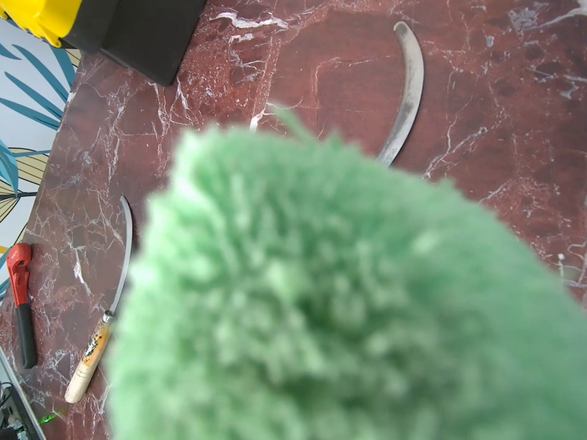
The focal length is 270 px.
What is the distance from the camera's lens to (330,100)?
279 mm

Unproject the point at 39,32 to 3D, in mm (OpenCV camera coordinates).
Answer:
(-268, -184, 270)

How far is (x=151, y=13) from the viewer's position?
319 millimetres

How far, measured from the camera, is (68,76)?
1.827 feet

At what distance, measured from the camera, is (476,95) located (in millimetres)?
227

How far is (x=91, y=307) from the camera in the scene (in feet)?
1.344

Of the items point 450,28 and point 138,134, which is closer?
point 450,28

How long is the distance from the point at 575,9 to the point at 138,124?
19.10 inches

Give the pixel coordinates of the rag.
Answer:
[358, 318]

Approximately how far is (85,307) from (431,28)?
22.21 inches

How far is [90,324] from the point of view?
1.329ft

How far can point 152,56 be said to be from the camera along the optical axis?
342 mm

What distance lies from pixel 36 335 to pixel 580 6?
803mm

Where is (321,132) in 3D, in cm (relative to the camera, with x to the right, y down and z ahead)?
(2.8, -8.3, 27.9)

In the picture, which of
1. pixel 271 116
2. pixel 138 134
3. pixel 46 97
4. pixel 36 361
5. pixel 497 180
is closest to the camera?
pixel 497 180

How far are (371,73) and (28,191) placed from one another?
28.76 inches

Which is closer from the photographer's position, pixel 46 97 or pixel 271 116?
pixel 271 116

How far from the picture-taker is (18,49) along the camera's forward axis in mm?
480
